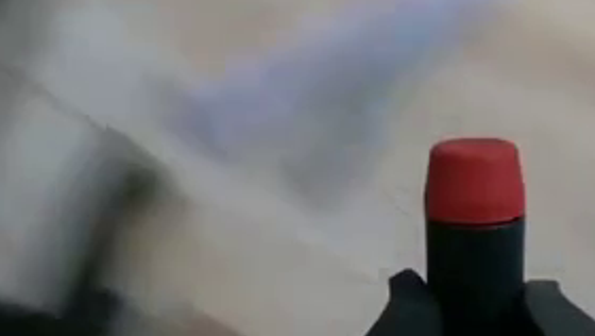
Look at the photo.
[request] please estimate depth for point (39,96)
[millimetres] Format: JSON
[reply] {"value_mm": 309}
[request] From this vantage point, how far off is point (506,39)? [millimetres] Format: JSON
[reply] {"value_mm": 248}
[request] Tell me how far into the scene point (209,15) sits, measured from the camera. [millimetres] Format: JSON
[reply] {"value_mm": 290}
